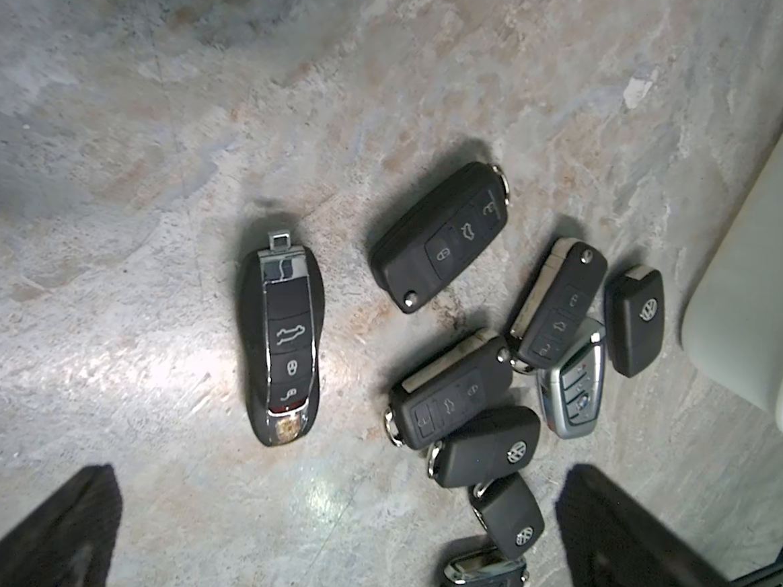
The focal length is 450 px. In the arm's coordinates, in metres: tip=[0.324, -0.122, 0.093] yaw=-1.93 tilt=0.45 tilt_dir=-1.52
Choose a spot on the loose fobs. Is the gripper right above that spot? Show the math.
Loose fobs: at (282, 336)
Spot straight below the gripper: (254, 330)
Error right in the image ≈ 0.009 m
Error up in the image ≈ -0.003 m
Image right, in the arm's axes = (cos(yaw), sin(yaw)) = (cos(-1.93), sin(-1.93)) = (-0.352, -0.936)
Image up, in the arm's axes = (-sin(yaw), cos(yaw)) = (0.936, -0.352)
Move = error right × image right + error up × image up = 0.009 × (-0.352, -0.936) + (-0.003) × (0.936, -0.352) = (-0.006, -0.007) m
New position = tip + move = (0.324, -0.122) + (-0.006, -0.007) = (0.318, -0.129) m
Distance to move = √((-0.006)² + (-0.007)²) = 0.009 m
Lined up (within 0.02 m)? 0.009 < 0.02, so yes
